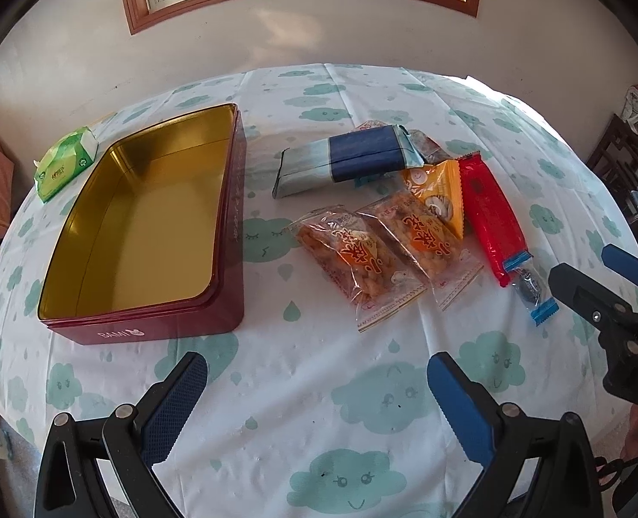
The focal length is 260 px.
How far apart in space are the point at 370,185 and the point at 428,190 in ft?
0.203

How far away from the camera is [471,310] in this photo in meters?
0.167

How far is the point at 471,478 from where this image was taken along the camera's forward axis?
0.102 meters

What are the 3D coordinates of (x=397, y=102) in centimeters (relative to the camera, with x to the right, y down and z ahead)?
(12.1, -24.6, 34.5)

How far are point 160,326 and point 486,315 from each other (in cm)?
22.3

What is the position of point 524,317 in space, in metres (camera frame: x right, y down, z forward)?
(0.166, 0.043, 0.161)

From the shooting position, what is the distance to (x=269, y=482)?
110mm

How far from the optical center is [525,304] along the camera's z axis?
0.167 m

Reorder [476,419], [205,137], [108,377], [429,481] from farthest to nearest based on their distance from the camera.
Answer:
[205,137] > [108,377] > [429,481] > [476,419]

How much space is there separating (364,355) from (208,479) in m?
0.130

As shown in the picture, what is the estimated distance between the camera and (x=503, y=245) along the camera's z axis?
17.7 centimetres

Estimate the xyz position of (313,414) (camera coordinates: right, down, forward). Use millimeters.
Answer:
(-3, 90, 134)

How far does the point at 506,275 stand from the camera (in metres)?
0.173

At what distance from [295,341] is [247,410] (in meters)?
0.053

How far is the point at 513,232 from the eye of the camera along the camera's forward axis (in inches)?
7.17

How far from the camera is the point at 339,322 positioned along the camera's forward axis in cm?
16.5

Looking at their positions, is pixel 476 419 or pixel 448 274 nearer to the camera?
pixel 476 419

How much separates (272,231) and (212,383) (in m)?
0.121

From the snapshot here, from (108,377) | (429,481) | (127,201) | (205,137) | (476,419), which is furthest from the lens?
(205,137)

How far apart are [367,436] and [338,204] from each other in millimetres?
177

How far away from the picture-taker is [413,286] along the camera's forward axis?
169mm

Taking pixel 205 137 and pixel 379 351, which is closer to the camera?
pixel 379 351

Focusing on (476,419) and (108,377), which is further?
(108,377)
